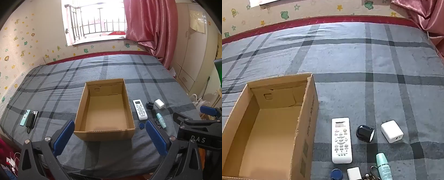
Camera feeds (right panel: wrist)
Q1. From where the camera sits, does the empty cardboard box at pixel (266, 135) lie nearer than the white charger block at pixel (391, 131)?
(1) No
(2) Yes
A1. 1

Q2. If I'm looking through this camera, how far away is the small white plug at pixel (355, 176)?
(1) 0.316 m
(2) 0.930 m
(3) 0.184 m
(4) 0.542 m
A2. 1

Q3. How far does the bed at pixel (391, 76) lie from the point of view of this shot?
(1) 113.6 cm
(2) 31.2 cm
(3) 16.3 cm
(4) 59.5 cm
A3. 4

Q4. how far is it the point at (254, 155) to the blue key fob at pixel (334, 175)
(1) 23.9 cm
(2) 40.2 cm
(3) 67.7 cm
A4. 1

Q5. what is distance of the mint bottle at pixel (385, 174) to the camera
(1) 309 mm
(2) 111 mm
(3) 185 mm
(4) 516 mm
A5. 1

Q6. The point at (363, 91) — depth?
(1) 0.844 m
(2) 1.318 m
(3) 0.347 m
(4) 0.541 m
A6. 4

